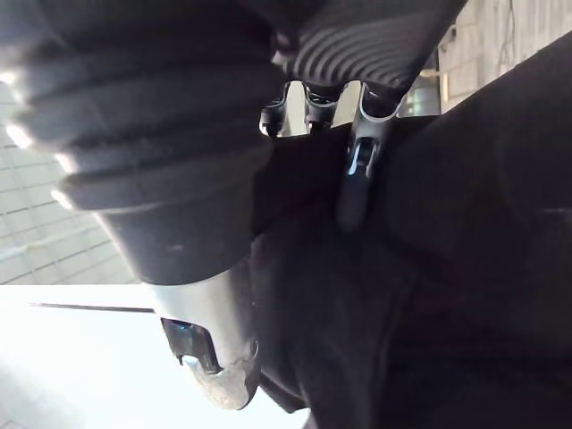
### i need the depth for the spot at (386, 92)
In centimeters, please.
The depth is 9.0 centimeters.

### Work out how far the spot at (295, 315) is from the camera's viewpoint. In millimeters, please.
Around 101 millimeters.

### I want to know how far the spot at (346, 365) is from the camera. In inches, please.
Around 3.6 inches.

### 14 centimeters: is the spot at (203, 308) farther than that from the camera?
no

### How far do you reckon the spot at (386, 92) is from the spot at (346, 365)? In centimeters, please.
Roughly 9.2 centimeters.

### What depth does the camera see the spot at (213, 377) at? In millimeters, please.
It's 74 millimeters away.

